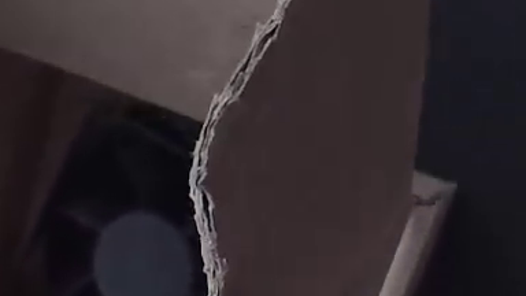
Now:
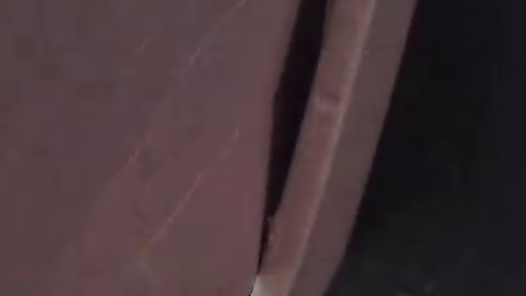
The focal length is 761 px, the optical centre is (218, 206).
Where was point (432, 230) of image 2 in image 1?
out of view
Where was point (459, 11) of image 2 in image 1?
out of view
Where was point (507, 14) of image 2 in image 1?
out of view
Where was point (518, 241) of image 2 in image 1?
out of view
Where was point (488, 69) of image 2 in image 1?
out of view
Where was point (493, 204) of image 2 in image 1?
out of view
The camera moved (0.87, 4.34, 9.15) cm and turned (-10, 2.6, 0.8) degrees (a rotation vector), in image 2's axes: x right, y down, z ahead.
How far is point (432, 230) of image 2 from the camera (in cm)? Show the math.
Match in image 1: out of view, so can't triangulate
Depth ≈ 19.7 cm
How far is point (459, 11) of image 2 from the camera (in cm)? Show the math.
Match in image 1: out of view, so can't triangulate
Depth ≈ 18.0 cm
